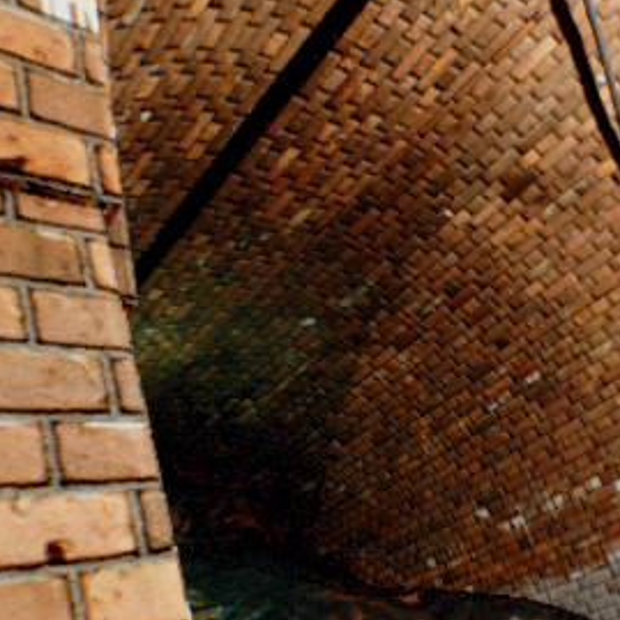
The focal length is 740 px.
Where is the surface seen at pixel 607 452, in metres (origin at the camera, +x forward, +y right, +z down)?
(5.04, 2.18, 1.05)

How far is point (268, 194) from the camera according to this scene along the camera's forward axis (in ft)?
15.2

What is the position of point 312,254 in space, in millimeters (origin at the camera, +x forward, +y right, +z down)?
(5414, 57, -358)

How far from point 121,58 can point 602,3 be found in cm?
240

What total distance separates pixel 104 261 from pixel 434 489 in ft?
18.3

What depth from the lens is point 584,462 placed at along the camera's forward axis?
17.0 feet

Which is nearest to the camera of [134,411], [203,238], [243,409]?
[134,411]

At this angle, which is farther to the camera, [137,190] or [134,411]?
[137,190]

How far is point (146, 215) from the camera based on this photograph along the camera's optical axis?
4686 millimetres

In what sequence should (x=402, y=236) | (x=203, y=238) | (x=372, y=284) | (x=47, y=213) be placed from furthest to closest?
(x=372, y=284), (x=402, y=236), (x=203, y=238), (x=47, y=213)

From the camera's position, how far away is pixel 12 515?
870mm

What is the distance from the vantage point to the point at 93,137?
3.94ft

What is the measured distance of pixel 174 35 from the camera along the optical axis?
11.1ft

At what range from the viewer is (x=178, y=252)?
4.94 meters

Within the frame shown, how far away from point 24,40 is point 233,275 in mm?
4081

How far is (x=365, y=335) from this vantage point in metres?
5.95

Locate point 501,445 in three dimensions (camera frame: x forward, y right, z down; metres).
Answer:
(5.73, 1.55, 1.10)

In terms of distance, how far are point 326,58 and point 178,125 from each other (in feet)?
2.64

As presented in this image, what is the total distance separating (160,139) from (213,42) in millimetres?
662

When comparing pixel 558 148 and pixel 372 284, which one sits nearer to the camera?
pixel 558 148

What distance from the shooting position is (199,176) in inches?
179

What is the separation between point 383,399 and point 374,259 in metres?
1.43

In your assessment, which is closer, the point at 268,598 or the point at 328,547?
the point at 268,598
